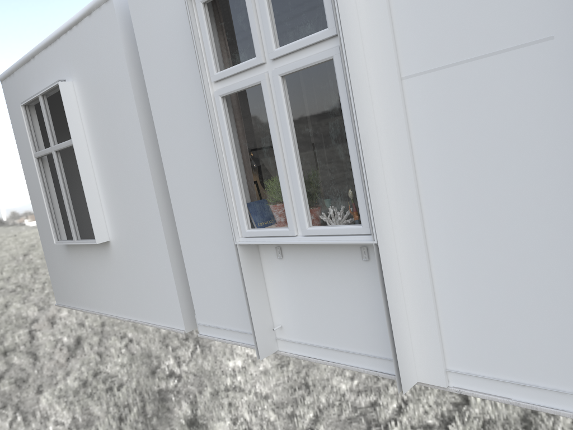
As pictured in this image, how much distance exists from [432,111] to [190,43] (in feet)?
5.96

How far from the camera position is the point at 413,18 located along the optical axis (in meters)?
2.23

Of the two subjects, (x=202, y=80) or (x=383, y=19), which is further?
(x=202, y=80)

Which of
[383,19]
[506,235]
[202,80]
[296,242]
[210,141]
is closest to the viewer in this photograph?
[506,235]

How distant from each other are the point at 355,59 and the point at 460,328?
1387 mm

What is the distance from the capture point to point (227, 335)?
3.76 metres

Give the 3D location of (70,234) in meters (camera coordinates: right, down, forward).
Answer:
(-2.75, 0.27, 6.31)

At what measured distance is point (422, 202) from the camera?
239cm

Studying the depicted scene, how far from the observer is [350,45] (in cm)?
233

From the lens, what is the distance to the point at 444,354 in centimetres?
249

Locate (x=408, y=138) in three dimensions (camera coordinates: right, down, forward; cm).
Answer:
(58, -35, 235)

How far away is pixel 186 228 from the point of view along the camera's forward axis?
3834 mm

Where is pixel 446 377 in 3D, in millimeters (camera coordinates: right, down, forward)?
(804, 827, 2498)

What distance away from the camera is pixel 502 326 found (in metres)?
2.25

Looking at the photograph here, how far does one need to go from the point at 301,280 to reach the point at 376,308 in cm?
55

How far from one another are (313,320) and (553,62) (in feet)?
6.31

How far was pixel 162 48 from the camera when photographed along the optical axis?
3.55 m

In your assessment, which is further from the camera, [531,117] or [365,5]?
[365,5]

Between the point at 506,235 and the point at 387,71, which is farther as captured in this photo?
the point at 387,71

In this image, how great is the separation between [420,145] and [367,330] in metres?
1.10

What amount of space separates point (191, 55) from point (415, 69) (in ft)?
5.50

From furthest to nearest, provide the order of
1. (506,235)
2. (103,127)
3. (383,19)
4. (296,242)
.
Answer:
(103,127)
(296,242)
(383,19)
(506,235)

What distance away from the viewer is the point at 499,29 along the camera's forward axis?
6.53ft
